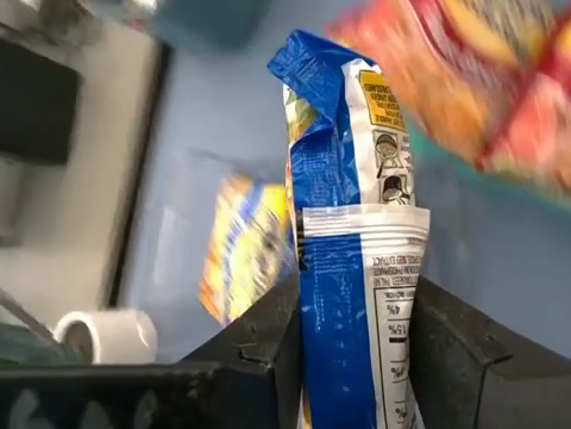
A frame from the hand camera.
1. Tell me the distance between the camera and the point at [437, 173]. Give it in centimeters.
30.9
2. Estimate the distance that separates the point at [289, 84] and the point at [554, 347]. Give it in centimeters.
26.5
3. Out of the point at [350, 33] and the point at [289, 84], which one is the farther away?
point at [350, 33]
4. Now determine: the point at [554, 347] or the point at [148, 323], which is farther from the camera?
point at [148, 323]
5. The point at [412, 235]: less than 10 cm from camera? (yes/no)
yes
